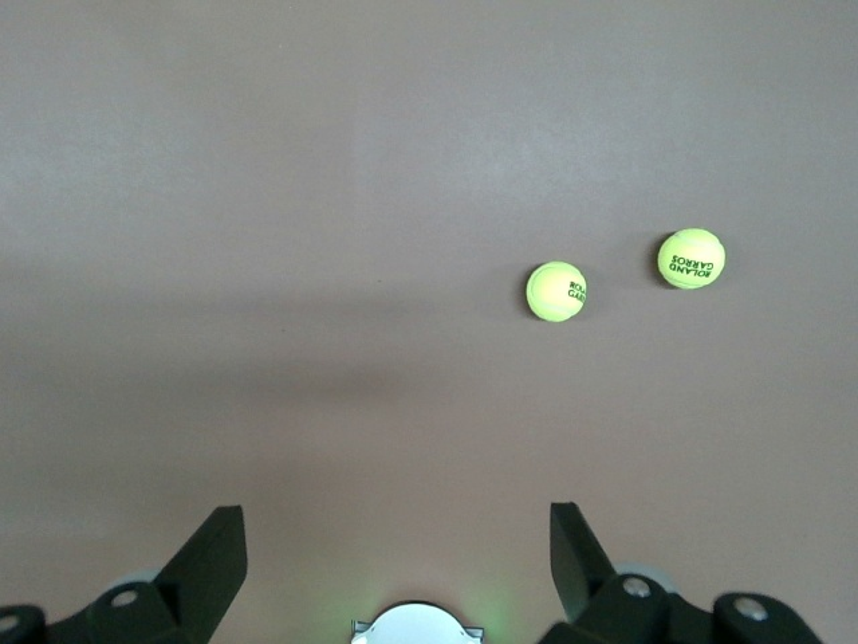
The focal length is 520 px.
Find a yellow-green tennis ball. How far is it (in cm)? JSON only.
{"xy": [555, 285], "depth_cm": 57.4}
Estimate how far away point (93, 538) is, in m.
0.72
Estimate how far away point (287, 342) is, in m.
0.66
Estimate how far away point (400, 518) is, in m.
0.70
